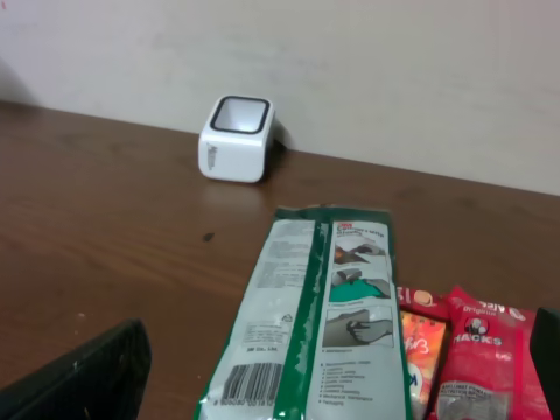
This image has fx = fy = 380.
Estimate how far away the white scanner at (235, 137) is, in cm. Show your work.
Real size ≈ 9.3 cm
Opposite edges: (201, 134), (271, 142)
Size in pixels = sqrt((271 - 201)^2 + (142 - 134)^2) = 70 px
Depth = focal length * real size / size in pixels = 380 * 9.3 / 70 = 50.5 cm
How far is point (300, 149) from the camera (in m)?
0.642
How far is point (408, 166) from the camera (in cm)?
61.9
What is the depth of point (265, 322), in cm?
29.4
